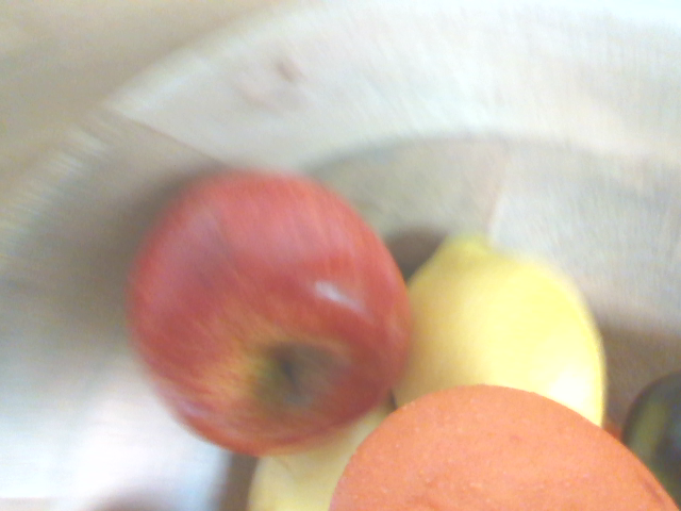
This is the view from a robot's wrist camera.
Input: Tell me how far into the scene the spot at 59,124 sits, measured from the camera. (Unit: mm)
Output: 310 mm
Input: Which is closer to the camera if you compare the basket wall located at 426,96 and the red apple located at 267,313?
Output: the red apple
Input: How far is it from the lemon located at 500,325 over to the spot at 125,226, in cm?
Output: 11.4 cm
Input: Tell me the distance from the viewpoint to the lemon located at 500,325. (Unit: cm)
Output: 18.5 cm
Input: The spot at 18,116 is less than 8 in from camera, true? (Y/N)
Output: N
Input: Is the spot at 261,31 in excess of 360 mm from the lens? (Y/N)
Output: N
